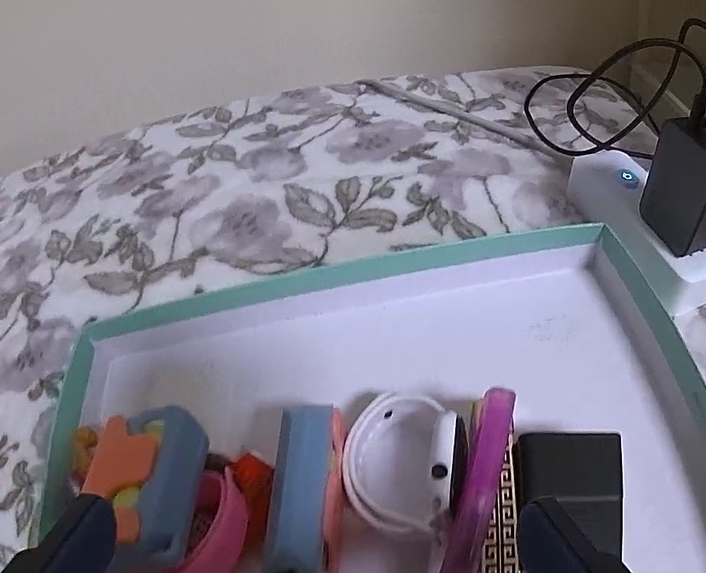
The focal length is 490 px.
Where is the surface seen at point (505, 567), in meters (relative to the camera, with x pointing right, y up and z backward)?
(0.054, -0.093, -0.139)

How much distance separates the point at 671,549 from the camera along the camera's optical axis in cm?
14.6

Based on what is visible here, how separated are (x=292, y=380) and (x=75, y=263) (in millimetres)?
213

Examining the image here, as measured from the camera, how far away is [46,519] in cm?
16.2

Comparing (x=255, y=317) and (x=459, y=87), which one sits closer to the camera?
(x=255, y=317)

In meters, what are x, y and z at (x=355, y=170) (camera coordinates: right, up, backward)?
(0.003, 0.083, -0.342)

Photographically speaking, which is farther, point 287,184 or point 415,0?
point 415,0

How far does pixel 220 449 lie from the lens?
0.206 m

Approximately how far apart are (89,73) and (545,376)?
514mm

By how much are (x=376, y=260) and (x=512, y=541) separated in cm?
14.2

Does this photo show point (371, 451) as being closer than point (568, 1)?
Yes

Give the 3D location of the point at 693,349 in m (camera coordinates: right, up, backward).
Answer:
(0.183, -0.026, -0.211)

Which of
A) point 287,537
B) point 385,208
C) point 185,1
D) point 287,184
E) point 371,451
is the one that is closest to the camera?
point 287,537

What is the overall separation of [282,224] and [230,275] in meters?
0.051

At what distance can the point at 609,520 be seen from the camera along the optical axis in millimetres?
138

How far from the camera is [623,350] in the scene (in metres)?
0.215

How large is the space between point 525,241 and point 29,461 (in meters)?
0.295

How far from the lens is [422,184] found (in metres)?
0.316

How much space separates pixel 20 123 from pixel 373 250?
47.3 cm

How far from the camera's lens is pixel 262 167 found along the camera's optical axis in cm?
36.2

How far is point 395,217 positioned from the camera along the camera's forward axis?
301mm

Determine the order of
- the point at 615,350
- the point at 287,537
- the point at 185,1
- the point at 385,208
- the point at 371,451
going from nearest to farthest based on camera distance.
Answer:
the point at 287,537, the point at 371,451, the point at 615,350, the point at 385,208, the point at 185,1

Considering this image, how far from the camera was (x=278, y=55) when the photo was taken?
0.449 m
